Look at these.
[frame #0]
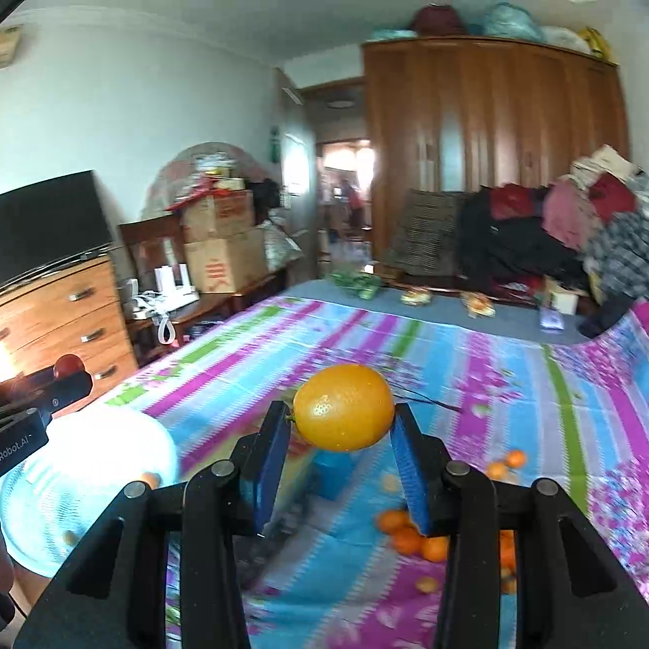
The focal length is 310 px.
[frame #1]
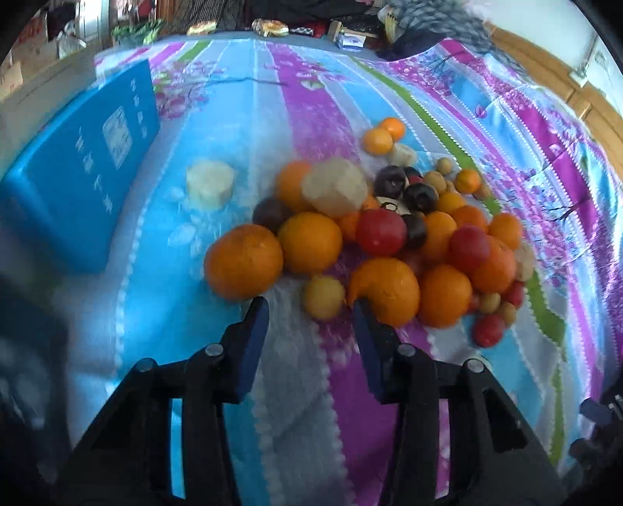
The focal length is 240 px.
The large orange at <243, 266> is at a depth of 10.2 cm.
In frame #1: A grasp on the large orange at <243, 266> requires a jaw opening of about 3.9 cm.
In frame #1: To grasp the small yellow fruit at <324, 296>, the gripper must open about 2.3 cm.
